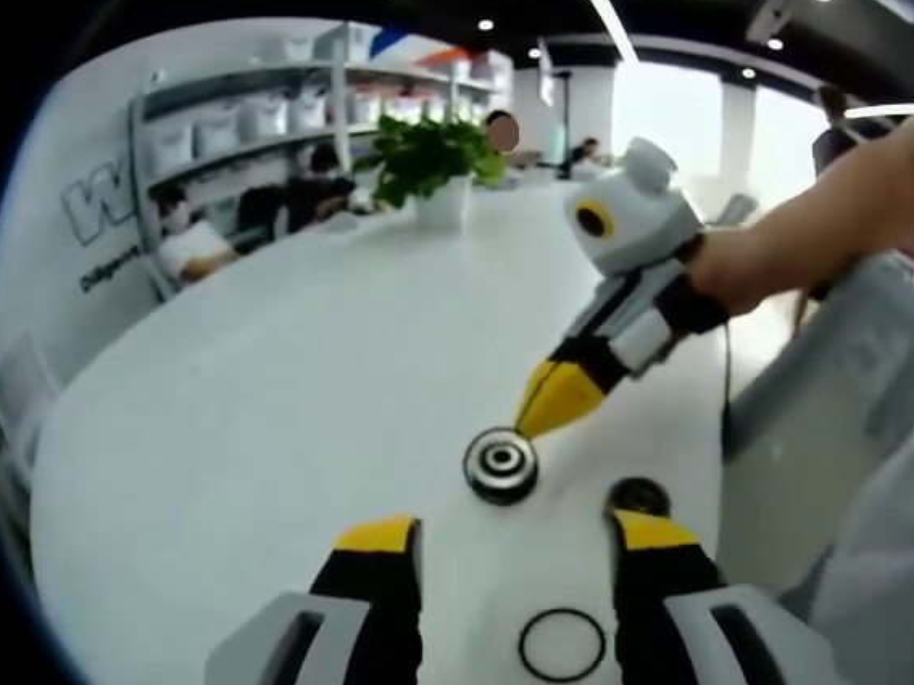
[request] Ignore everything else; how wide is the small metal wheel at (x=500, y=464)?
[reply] 4.5 cm
